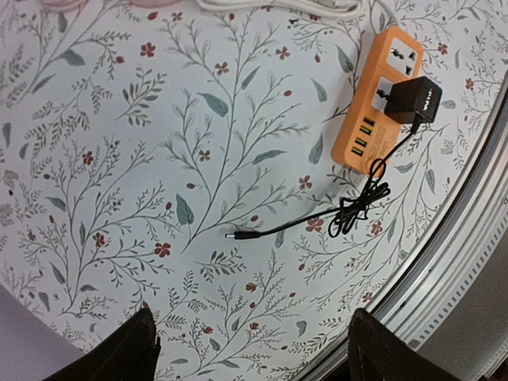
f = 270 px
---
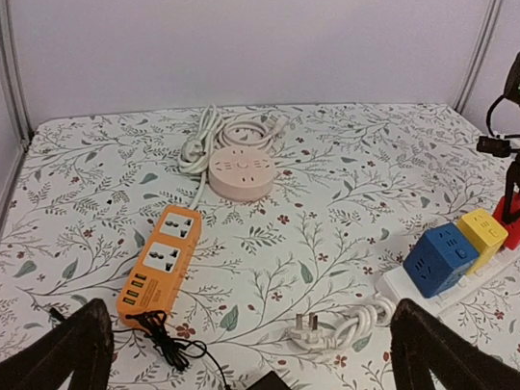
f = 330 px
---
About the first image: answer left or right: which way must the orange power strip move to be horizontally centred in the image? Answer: left
